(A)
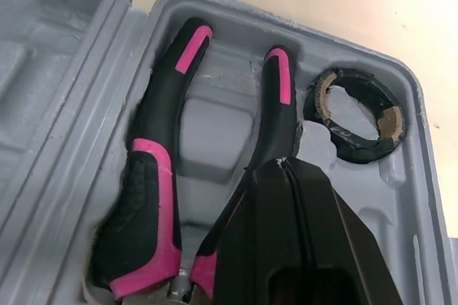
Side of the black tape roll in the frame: right.
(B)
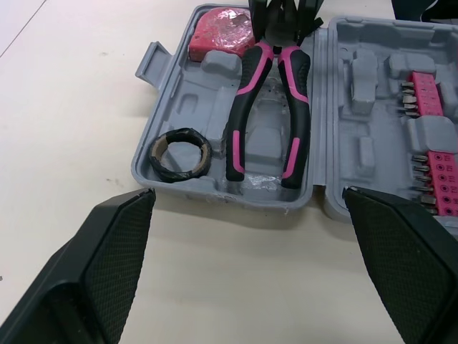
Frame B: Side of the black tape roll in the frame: left.
